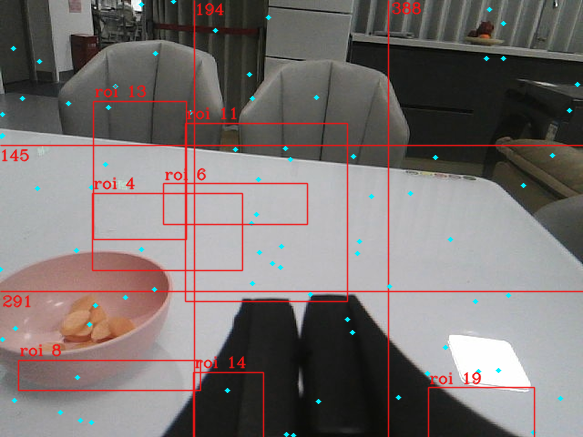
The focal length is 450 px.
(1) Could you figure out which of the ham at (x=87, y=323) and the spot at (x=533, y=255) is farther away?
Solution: That's the spot at (x=533, y=255).
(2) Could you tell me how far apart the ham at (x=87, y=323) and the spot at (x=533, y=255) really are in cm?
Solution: Looks like 54.2cm.
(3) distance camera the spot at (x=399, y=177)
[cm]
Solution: Roughly 85.8cm.
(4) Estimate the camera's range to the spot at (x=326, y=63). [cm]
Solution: The spot at (x=326, y=63) sits about 134.2cm away.
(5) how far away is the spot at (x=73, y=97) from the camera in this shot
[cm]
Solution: I'd estimate 128.9cm.
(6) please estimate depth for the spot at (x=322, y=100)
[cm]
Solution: It's about 133.0cm away.
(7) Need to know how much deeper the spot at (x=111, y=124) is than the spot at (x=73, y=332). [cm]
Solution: 101.5cm farther.
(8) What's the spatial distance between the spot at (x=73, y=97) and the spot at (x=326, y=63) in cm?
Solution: 73.8cm or so.
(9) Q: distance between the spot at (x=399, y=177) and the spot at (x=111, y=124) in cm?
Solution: Roughly 93.8cm in a straight line.
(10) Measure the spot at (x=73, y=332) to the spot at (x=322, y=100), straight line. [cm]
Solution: The distance is about 108.7cm.
